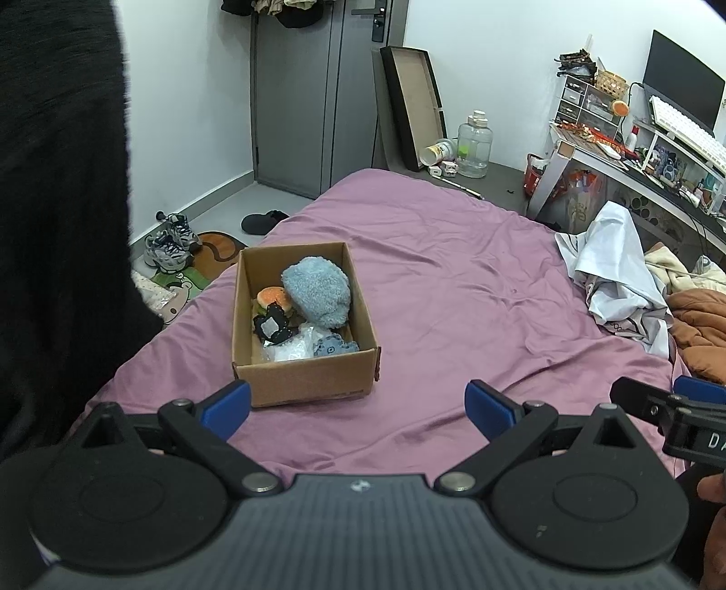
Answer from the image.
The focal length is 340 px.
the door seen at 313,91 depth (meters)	1.301
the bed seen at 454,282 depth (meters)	0.560
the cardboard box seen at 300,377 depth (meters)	0.342
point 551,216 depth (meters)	0.970
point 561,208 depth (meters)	0.966
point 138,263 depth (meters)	1.200
